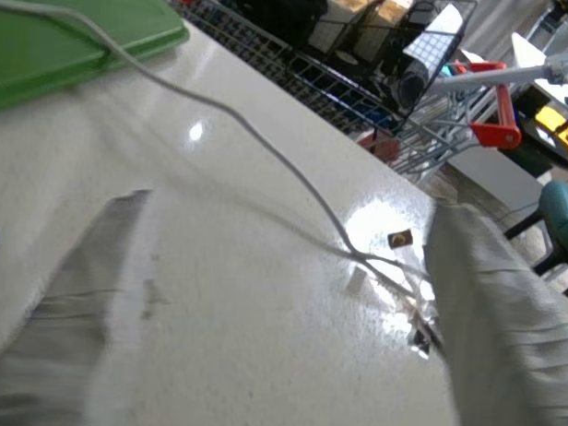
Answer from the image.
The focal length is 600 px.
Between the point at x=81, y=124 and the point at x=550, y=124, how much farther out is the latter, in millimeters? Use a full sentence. Subtracting the depth of the point at x=81, y=124 from that of the point at x=550, y=124 gives 2225 mm.
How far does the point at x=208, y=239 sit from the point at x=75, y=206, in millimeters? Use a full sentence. The distance separating the point at x=75, y=206 and the point at x=208, y=239 is roughly 112 mm.
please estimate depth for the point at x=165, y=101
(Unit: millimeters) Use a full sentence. From the lens, the point at x=165, y=101 is about 586 mm away.
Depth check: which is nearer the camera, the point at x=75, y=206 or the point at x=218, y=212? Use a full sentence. Comparing the point at x=75, y=206 and the point at x=218, y=212, the smaller distance from the camera belongs to the point at x=75, y=206.
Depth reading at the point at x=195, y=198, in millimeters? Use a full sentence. Relative to the camera, the point at x=195, y=198 sits at a depth of 511 mm.
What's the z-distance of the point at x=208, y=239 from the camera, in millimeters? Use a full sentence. From the viewpoint of this photo, the point at x=208, y=239 is 485 mm away.
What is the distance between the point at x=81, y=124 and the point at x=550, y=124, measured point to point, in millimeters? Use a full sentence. The 3D distance between the point at x=81, y=124 and the point at x=550, y=124 comes to 2609 mm.
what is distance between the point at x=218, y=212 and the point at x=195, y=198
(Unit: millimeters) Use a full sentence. Measured point to point, the point at x=218, y=212 and the point at x=195, y=198 are 24 mm apart.
